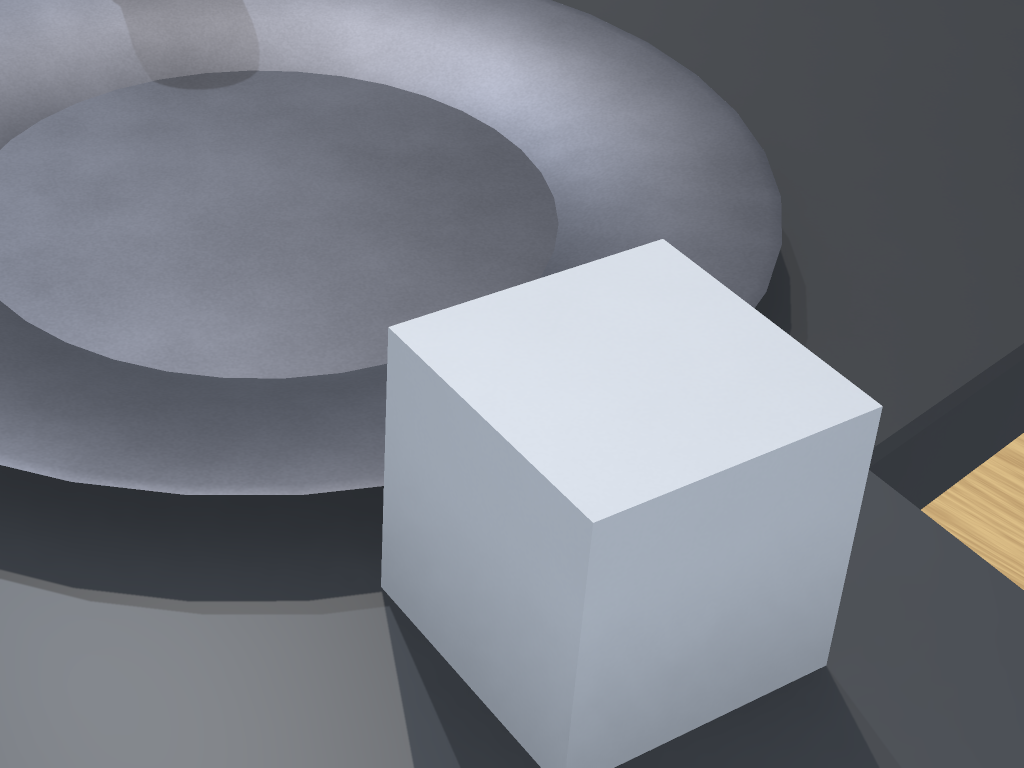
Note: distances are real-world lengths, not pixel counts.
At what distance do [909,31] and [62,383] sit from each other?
28.5cm

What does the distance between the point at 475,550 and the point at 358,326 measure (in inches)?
4.17

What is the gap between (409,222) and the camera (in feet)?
1.443

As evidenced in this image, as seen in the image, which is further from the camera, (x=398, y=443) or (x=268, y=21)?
(x=268, y=21)

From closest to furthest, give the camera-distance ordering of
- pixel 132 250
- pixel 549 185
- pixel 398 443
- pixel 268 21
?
pixel 398 443, pixel 132 250, pixel 549 185, pixel 268 21

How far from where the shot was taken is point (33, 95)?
0.472m

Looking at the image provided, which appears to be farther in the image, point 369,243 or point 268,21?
point 268,21

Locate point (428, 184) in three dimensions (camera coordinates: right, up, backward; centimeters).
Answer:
(-2.0, 4.7, -45.4)

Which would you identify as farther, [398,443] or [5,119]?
[5,119]

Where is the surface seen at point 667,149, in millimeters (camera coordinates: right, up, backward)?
(37, 56, -459)

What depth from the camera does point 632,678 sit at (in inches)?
11.94

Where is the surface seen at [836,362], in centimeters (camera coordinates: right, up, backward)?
(7.0, 0.5, -41.2)

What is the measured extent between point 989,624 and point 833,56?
228 mm

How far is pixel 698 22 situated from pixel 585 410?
272mm

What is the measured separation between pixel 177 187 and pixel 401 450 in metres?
0.148

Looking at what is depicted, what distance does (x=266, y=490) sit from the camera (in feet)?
1.125

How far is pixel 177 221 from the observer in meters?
0.434

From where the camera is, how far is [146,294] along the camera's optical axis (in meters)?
0.410

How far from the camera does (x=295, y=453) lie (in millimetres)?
355

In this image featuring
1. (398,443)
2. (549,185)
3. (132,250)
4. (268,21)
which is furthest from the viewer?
(268,21)

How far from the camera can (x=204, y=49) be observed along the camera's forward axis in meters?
0.497

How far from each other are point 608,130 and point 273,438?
0.147 metres

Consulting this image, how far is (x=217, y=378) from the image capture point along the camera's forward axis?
386mm
